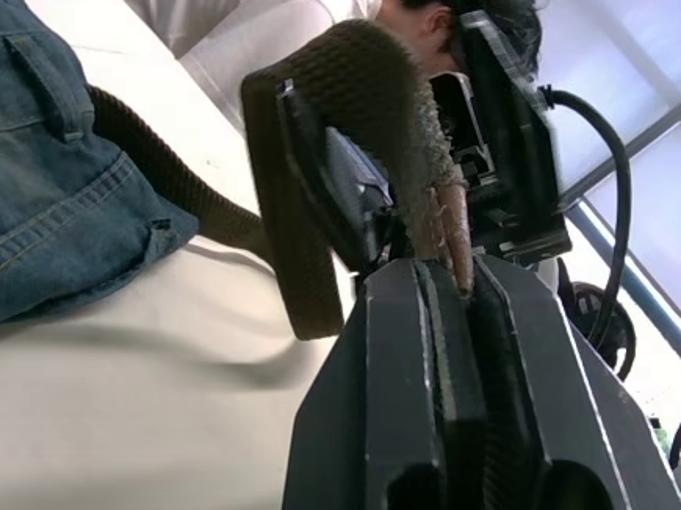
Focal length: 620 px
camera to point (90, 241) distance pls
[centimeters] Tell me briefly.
28.6 cm or so.

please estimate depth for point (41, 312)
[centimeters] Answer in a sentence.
The depth is 25.4 cm.

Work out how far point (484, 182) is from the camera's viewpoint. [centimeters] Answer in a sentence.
It's 22.2 cm away.

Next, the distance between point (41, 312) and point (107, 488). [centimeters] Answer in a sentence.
My estimate is 7.7 cm.

